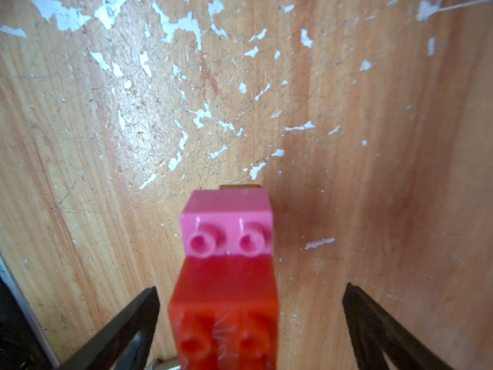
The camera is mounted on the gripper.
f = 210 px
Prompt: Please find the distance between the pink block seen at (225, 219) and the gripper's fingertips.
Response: Something like 4.7 centimetres.

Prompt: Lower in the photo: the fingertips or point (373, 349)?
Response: Point (373, 349) is lower in the photo.

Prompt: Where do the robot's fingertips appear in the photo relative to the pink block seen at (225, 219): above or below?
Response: The robot's fingertips appear below the pink block seen at (225, 219) in the photo.

